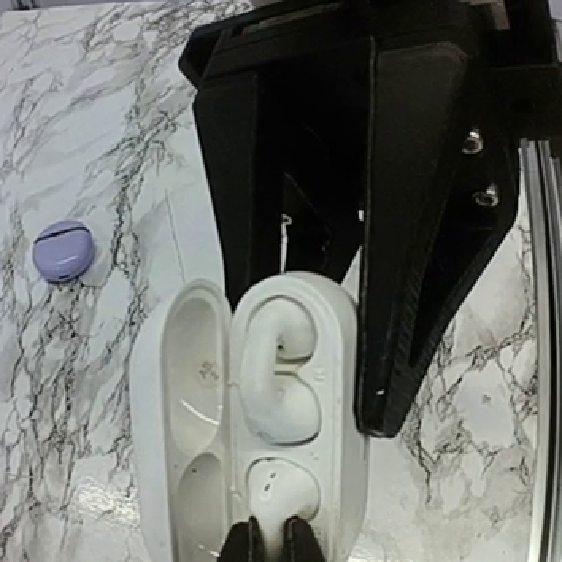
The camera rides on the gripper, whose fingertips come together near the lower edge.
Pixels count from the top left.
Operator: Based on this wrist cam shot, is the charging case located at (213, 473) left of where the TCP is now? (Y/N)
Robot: Y
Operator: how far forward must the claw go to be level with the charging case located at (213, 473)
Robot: approx. 0.011 m
